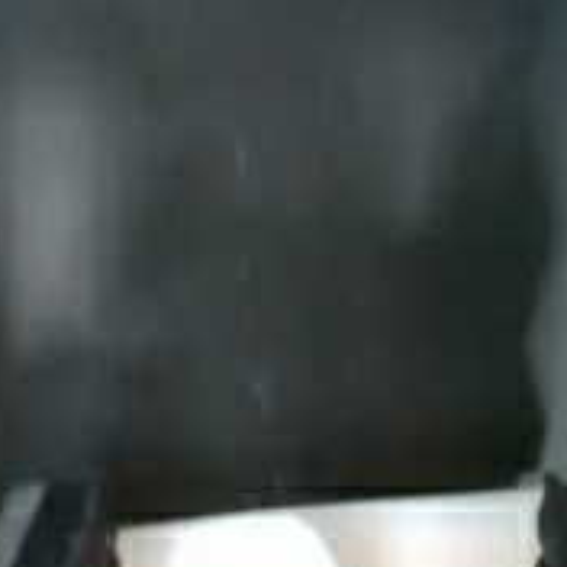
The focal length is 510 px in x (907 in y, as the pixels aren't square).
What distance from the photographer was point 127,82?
0.079 metres

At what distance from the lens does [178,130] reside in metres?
0.082

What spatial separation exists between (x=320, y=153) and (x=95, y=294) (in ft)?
0.139

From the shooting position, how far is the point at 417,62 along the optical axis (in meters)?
0.081

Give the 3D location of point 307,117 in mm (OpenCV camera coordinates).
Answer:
(4, -15, 83)

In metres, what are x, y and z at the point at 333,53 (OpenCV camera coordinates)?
(0.008, -0.021, 0.080)

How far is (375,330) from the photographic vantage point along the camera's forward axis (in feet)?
0.324

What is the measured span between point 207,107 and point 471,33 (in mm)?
43

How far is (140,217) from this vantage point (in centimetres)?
8.7

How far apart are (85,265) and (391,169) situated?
0.054 metres

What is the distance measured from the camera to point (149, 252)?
89mm

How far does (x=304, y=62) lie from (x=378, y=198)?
2.0 cm

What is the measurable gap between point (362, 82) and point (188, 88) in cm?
2.8

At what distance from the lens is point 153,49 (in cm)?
7.8

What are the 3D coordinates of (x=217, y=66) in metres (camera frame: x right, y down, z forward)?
(-0.010, -0.019, 0.079)

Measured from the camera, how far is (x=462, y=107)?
0.085 metres

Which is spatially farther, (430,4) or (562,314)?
(562,314)

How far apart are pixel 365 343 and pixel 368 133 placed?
0.083ft

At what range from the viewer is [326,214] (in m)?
0.089
